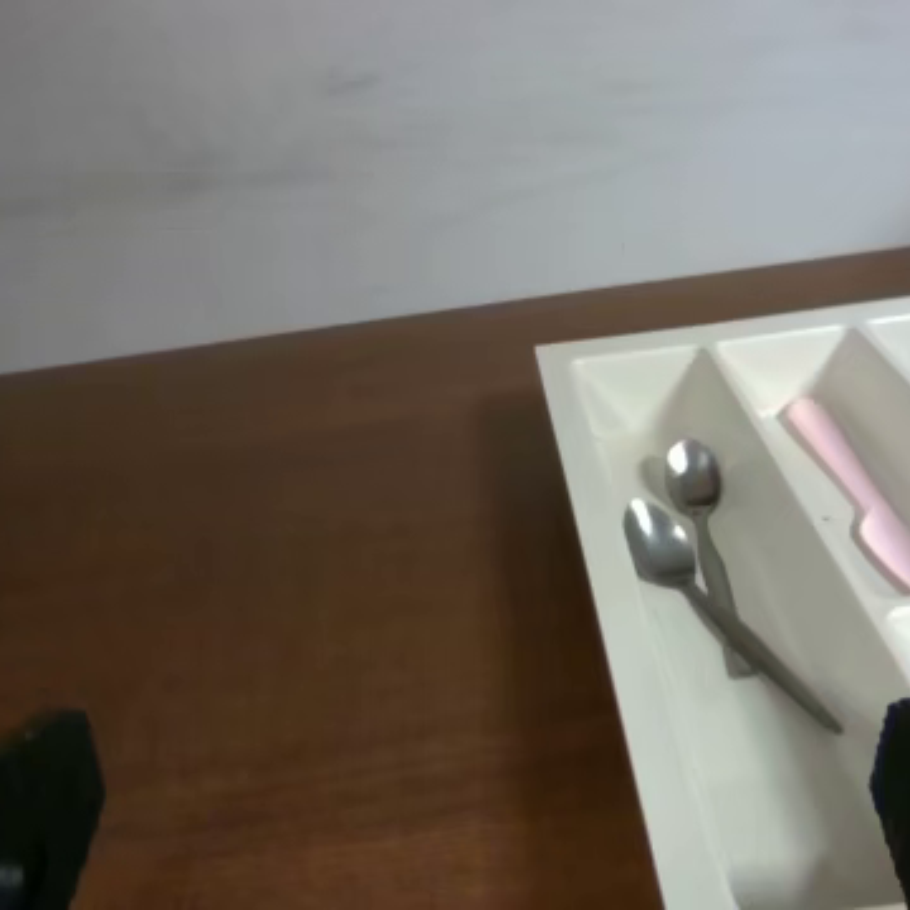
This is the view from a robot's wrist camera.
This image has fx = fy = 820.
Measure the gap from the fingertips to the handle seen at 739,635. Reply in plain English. About 26 centimeters.
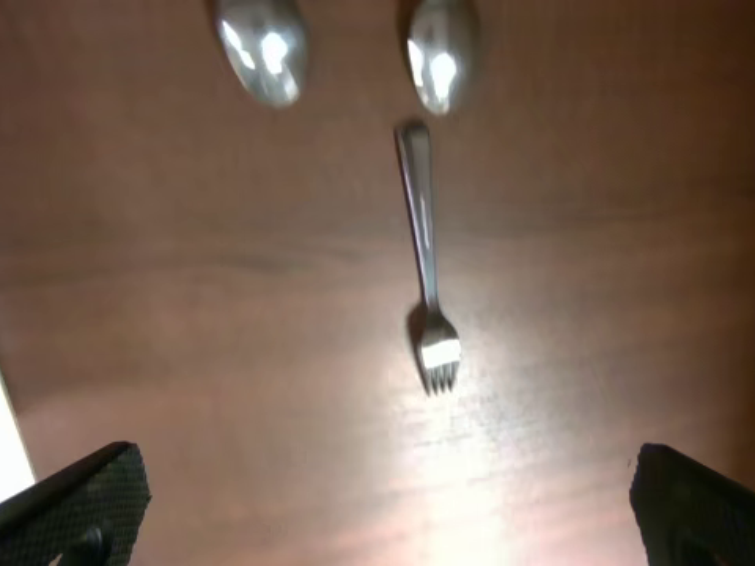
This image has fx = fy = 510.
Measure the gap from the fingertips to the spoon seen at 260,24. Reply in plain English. About 25 centimeters.
